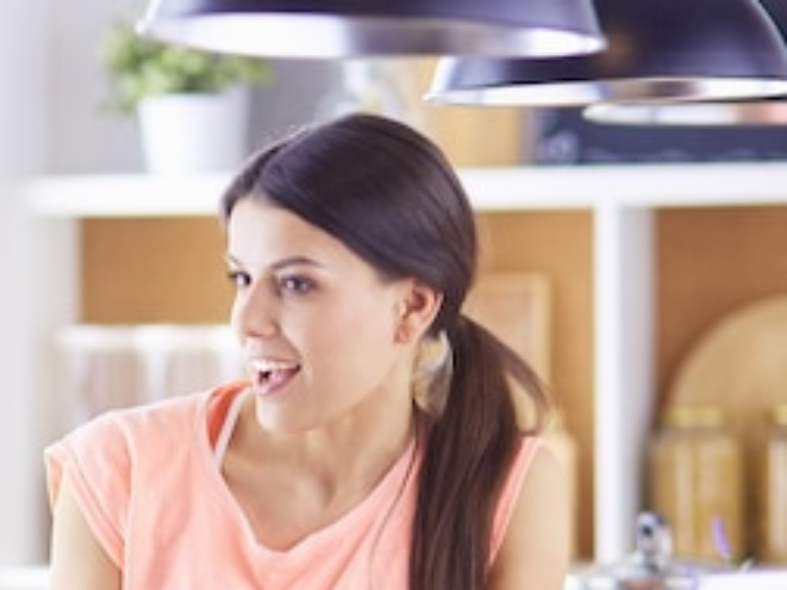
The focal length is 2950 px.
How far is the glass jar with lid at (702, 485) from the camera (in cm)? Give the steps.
Endpoints: (692, 406), (699, 564)
Real size ≈ 22.4 cm
Size in pixels = √((699 - 692)² + (564 - 406)²) = 158 px
Distance = focal length · real size / size in pixels = 2950 · 22.4 / 158 = 418.2 cm
